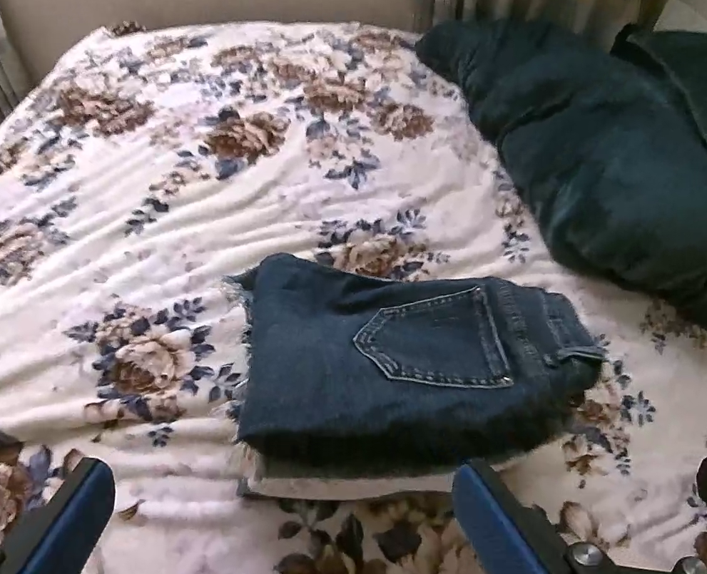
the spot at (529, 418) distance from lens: 0.322 meters
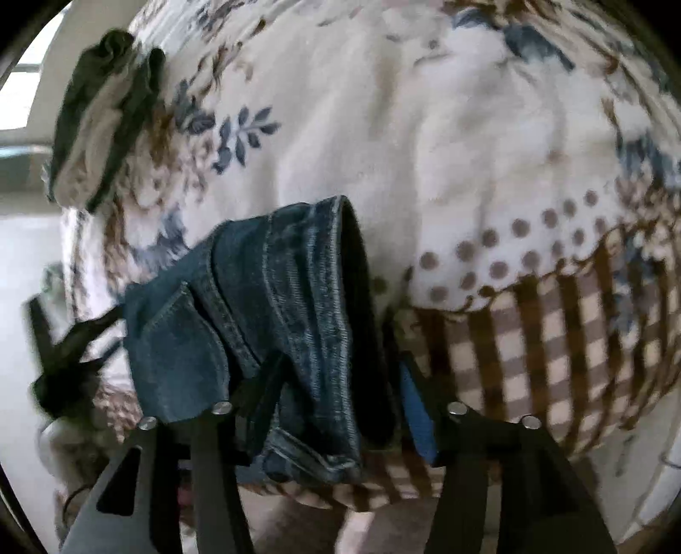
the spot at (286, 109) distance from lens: 0.174 meters
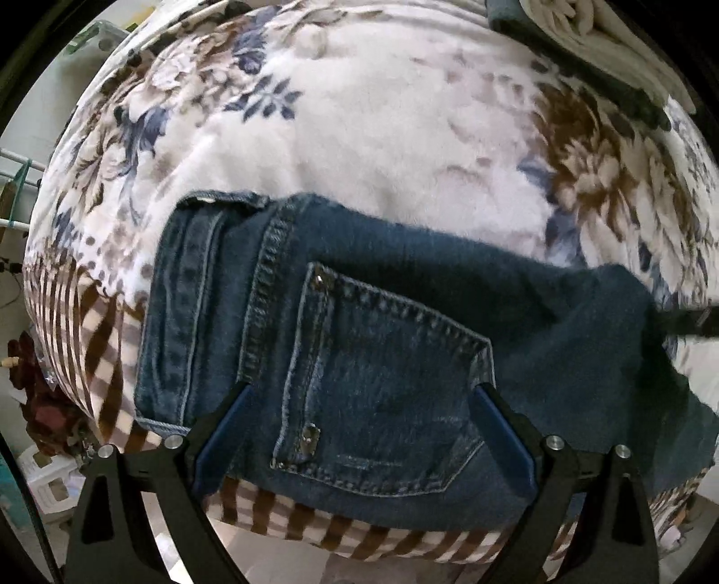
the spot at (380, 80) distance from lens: 0.252 meters
